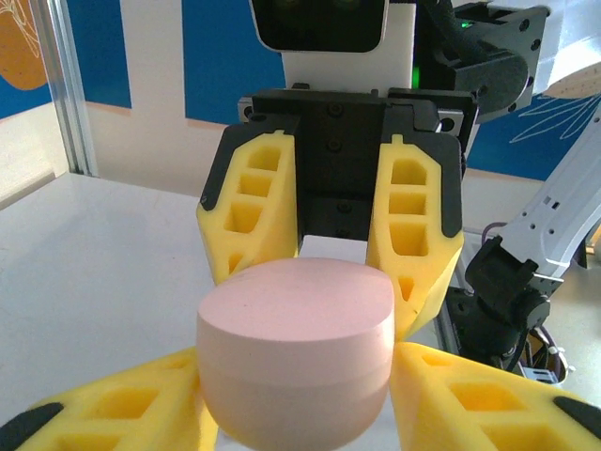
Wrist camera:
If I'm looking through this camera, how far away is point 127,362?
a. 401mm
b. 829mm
a.
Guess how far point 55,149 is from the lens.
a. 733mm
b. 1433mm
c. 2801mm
a.
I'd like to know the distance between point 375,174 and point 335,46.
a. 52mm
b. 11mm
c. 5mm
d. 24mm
a.
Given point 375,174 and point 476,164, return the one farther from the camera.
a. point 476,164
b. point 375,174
a.
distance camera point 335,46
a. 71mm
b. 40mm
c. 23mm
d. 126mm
d.
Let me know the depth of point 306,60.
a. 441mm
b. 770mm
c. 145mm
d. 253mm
c.
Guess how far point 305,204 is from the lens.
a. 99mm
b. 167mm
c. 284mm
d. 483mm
b.
